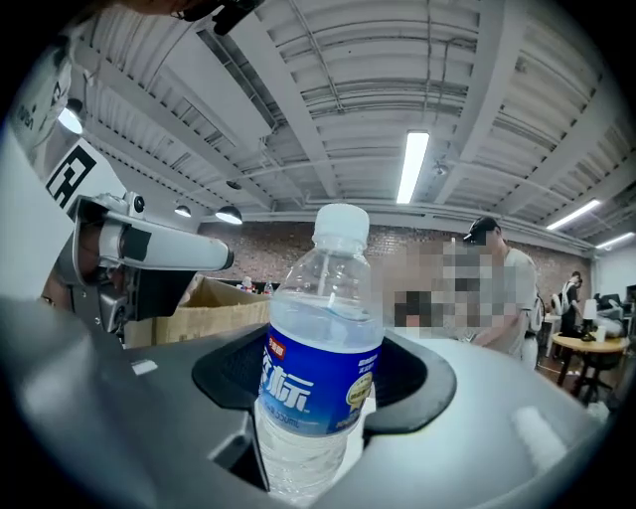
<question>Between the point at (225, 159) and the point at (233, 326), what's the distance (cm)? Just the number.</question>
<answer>329.1</answer>
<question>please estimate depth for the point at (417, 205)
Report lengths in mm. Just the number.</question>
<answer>2224</answer>
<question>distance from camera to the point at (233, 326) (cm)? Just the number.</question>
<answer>25.0</answer>
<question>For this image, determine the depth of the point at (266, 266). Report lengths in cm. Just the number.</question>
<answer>355.0</answer>
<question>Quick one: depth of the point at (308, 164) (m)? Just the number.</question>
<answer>1.859</answer>
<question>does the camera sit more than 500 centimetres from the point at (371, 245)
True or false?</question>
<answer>False.</answer>
